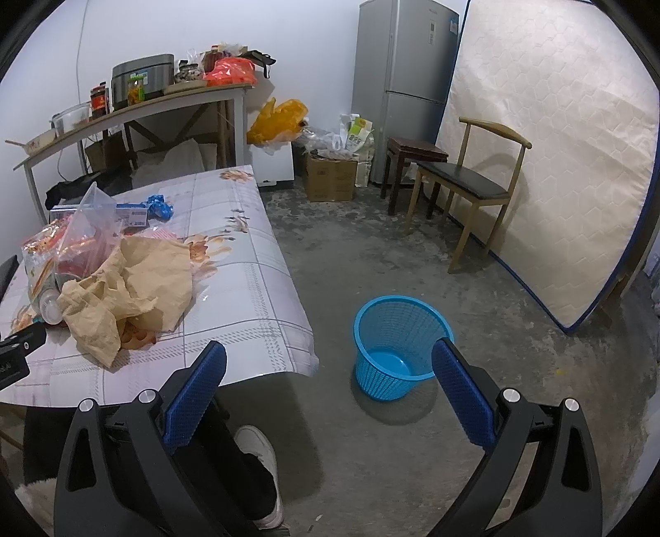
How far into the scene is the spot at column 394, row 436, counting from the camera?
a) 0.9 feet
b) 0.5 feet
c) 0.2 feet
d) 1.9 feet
d) 1.9 feet
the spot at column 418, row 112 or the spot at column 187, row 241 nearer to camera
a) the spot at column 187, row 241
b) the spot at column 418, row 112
a) the spot at column 187, row 241
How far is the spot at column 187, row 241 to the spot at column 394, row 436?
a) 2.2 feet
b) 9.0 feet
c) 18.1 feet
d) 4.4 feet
a) 2.2 feet
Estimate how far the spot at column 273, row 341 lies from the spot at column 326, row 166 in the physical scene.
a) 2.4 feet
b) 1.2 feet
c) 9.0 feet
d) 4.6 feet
d) 4.6 feet
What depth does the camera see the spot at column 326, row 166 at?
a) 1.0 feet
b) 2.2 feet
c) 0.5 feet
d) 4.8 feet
d) 4.8 feet
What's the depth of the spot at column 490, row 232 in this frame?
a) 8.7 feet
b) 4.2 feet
b) 4.2 feet
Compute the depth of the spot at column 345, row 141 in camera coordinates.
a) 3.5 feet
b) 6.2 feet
b) 6.2 feet
